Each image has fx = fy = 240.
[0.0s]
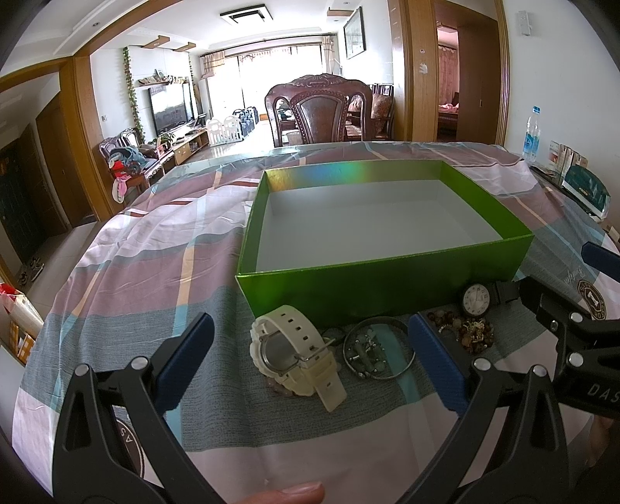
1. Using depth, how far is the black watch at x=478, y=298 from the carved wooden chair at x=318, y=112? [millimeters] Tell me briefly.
~926 mm
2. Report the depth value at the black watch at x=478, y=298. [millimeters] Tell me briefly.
167 mm, roughly.
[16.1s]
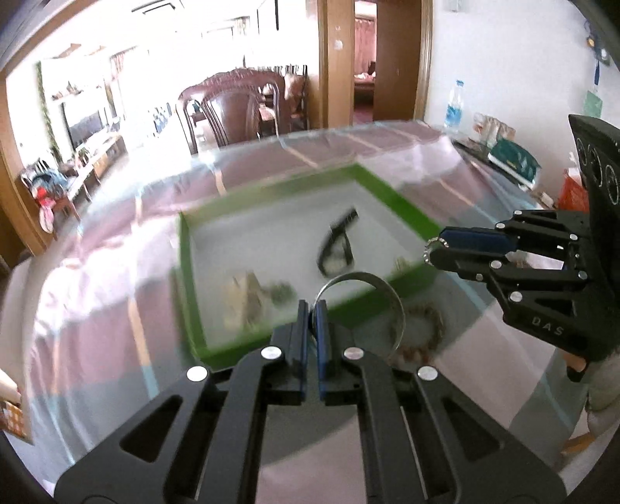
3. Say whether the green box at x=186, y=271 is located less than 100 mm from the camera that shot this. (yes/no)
no
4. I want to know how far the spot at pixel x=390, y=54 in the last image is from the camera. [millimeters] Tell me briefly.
Around 2184 mm.
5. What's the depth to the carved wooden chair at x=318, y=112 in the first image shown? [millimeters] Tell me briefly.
Maybe 868 mm.
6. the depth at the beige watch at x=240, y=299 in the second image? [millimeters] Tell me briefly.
Estimated at 204 mm.
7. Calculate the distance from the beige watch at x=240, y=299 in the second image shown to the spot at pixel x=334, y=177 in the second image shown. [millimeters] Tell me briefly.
Best guess: 236 mm.
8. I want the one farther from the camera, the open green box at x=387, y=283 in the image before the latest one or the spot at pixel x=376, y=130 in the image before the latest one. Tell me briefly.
The spot at pixel x=376, y=130 in the image before the latest one is more distant.
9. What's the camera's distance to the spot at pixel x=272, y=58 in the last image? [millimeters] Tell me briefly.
About 2906 mm from the camera.
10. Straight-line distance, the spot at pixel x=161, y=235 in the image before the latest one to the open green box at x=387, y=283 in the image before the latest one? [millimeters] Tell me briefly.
About 348 mm.
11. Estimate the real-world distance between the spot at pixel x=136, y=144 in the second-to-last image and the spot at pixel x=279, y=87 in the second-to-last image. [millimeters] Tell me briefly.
Around 3227 mm.
